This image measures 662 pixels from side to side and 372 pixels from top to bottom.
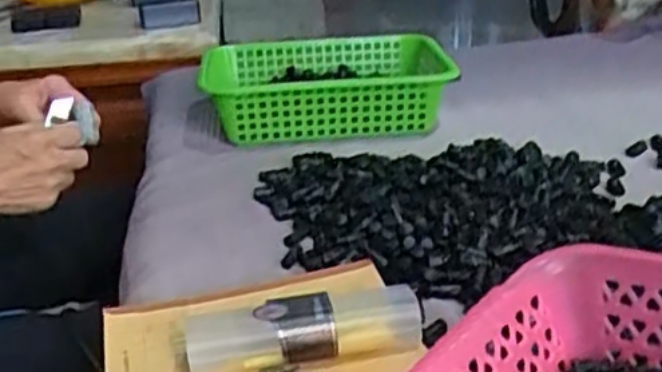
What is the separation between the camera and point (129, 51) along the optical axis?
165.1cm

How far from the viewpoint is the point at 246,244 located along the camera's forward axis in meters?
0.743

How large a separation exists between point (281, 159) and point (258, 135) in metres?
0.072

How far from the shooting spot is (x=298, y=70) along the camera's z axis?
107.7 centimetres

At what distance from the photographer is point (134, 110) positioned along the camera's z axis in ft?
6.046

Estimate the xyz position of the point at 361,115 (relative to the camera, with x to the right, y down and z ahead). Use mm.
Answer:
(35, -80, 941)

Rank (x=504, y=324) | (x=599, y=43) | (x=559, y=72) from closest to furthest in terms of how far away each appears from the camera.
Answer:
1. (x=504, y=324)
2. (x=559, y=72)
3. (x=599, y=43)

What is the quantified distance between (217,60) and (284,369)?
0.594m

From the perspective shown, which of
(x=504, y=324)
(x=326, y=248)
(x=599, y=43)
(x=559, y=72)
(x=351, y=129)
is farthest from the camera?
(x=599, y=43)

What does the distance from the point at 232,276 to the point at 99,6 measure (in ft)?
4.928

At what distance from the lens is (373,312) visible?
543mm

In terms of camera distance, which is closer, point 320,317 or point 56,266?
point 320,317

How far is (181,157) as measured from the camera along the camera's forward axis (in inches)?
36.84

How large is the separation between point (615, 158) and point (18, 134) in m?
0.595

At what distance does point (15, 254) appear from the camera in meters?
0.756

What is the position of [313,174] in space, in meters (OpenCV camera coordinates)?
(-0.017, -0.011, 0.814)

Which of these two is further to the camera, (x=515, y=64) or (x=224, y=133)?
(x=515, y=64)

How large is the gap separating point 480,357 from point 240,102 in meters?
0.577

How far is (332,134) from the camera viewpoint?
956mm

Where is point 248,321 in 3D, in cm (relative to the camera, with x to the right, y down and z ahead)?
(-5.5, 9.0, 54.0)

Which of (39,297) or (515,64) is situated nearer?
(39,297)

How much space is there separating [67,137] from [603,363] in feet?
1.752

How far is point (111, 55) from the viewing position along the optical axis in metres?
1.693
